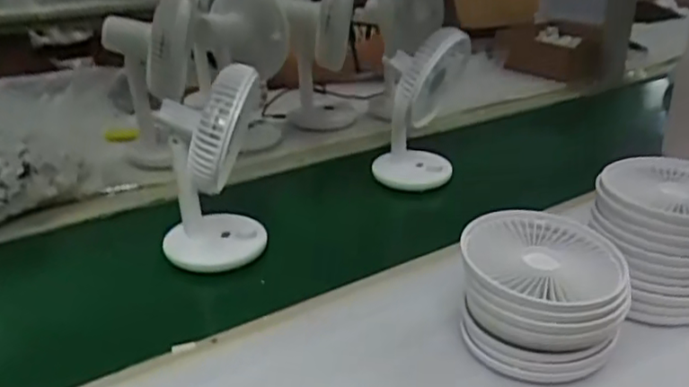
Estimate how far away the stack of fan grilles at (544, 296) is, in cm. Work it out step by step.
Edge pixels: (544, 212), (544, 384)
Real span ≈ 14.5 cm
Span in the image = 384 - 212 = 172 px
Focal length ≈ 640 px
Distance = focal length * real span / span in the image = 640 * 14.5 / 172 = 54.0 cm
